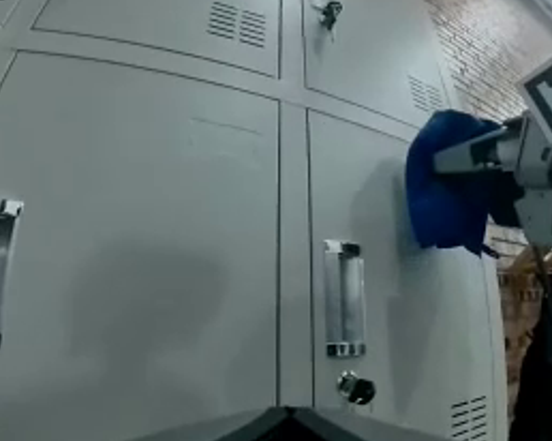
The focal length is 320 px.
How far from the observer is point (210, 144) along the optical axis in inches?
11.25

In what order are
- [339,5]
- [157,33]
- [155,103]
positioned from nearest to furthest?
[155,103]
[157,33]
[339,5]

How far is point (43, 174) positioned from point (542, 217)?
40.6cm

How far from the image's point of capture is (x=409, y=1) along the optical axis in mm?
557

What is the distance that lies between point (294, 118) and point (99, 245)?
0.221 meters

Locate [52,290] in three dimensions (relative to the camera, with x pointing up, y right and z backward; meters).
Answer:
(-0.046, -0.159, -0.201)

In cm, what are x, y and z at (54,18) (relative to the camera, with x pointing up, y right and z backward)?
(20.8, -22.3, -26.9)

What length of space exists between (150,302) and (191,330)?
0.119ft

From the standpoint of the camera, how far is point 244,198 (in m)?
0.281

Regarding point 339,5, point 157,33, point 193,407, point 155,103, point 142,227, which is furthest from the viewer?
point 339,5

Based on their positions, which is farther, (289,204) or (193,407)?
(289,204)

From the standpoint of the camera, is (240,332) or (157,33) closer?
(240,332)

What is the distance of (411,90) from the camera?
440mm

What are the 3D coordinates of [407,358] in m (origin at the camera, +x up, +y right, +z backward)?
(-0.136, 0.131, -0.287)

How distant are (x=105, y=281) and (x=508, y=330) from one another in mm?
1309

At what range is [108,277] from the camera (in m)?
0.219

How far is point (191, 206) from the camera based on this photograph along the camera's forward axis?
0.261 m

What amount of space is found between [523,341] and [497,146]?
1.206 metres

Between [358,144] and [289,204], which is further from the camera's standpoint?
[358,144]

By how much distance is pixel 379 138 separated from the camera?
37.3 centimetres

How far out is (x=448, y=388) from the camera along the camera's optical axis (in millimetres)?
294

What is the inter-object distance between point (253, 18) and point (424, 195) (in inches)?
11.38

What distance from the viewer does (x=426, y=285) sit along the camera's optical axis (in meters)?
0.327
